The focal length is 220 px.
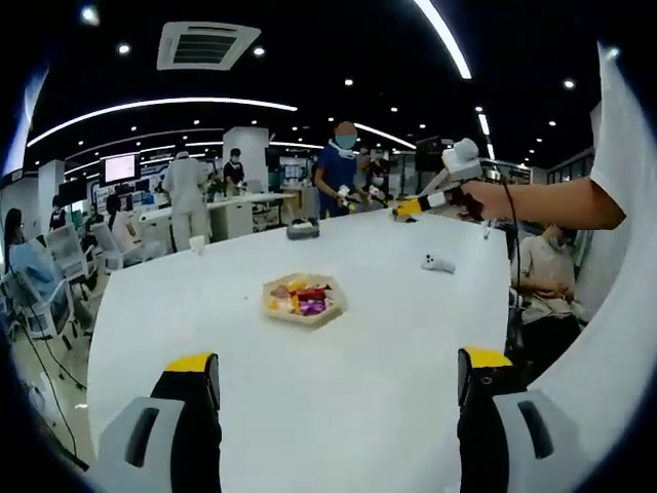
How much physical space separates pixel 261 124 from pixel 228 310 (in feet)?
20.363

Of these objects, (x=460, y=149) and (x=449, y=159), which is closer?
(x=460, y=149)

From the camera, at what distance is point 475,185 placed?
314 millimetres

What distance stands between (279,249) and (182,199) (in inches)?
66.45

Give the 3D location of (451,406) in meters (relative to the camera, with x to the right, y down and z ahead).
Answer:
(0.183, 0.241, 0.240)

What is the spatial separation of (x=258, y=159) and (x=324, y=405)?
20.130 ft

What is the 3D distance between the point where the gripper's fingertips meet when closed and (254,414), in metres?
0.246

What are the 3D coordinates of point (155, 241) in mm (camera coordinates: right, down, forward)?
(-2012, -116, 1838)

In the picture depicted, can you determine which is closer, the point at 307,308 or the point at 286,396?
the point at 286,396

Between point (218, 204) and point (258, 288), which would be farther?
point (218, 204)

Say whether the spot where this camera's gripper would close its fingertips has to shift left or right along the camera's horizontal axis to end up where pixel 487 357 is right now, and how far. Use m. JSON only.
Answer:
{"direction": "right", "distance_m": 0.079}

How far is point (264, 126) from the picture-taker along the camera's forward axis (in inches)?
205.14

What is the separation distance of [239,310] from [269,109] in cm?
549.7

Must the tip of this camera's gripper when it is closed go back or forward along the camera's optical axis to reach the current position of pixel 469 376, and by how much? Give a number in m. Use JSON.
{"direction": "back", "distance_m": 0.053}

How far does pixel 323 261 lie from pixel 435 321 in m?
0.460

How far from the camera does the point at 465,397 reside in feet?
0.217

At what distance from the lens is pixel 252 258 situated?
0.809m

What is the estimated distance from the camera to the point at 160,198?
4.122 metres

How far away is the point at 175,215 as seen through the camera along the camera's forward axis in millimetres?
1809

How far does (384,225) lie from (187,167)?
6.592ft

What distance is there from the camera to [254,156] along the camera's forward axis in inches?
206.94

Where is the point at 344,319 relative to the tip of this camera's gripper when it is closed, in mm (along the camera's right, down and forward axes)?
(25, 102, 350)

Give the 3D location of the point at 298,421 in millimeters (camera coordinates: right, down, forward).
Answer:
(-51, 238, 235)

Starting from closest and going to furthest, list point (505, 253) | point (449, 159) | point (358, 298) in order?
1. point (449, 159)
2. point (358, 298)
3. point (505, 253)

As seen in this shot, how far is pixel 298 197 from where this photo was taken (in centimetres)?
467.5

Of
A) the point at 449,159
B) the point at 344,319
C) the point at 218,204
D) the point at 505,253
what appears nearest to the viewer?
the point at 449,159

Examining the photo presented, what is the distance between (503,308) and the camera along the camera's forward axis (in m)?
0.473
